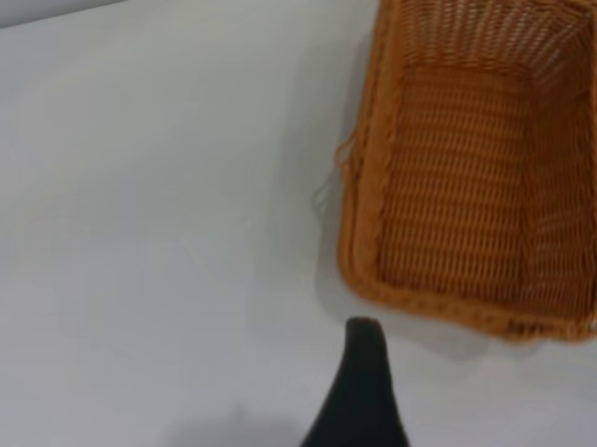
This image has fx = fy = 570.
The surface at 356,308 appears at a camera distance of 49.0 cm.
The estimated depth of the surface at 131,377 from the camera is 46.3 cm.
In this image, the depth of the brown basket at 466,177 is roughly 52.5 cm.
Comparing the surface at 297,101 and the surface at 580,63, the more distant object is the surface at 297,101.
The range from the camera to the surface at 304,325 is 48.4 cm.
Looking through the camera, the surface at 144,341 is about 47.4 cm away.
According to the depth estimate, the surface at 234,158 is 53.7 cm from the camera.
